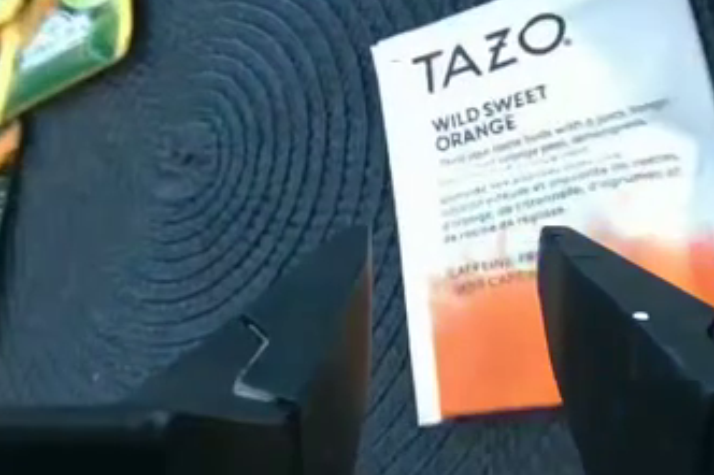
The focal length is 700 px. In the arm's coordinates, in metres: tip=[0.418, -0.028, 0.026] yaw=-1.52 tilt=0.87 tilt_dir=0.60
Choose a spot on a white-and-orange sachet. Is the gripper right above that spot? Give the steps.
White-and-orange sachet: pixel (564, 200)
Where the gripper would land: (534, 290)
Error right in the picture ≈ 0.008 m
Error up in the picture ≈ 0.017 m
Picture right, in the arm's axes = (cos(yaw), sin(yaw)) = (cos(-1.52), sin(-1.52)) = (0.051, -0.999)
Picture up, in the arm's axes = (-sin(yaw), cos(yaw)) = (0.999, 0.051)
Move = error right × picture right + error up × picture up = 0.008 × (0.051, -0.999) + 0.017 × (0.999, 0.051) = (0.017, -0.007) m
New position = tip + move = (0.418, -0.028) + (0.017, -0.007) = (0.435, -0.035) m
Distance to move = √(0.017² + (-0.007)²) = 0.018 m
Lined up (within 0.02 m)? 0.018 < 0.02, so yes
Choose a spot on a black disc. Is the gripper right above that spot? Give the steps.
Black disc: pixel (213, 192)
Where the gripper would land: (534, 290)
Error right in the picture ≈ -0.082 m
Error up in the picture ≈ 0.030 m
Picture right, in the arm's axes = (cos(yaw), sin(yaw)) = (cos(-1.52), sin(-1.52)) = (0.051, -0.999)
Picture up, in the arm's axes = (-sin(yaw), cos(yaw)) = (0.999, 0.051)
Move = error right × picture right + error up × picture up = -0.082 × (0.051, -0.999) + 0.030 × (0.999, 0.051) = (0.026, 0.083) m
New position = tip + move = (0.418, -0.028) + (0.026, 0.083) = (0.444, 0.055) m
Distance to move = √(0.026² + 0.083²) = 0.087 m
Lined up (within 0.02 m)? 0.087 ≥ 0.02, so no
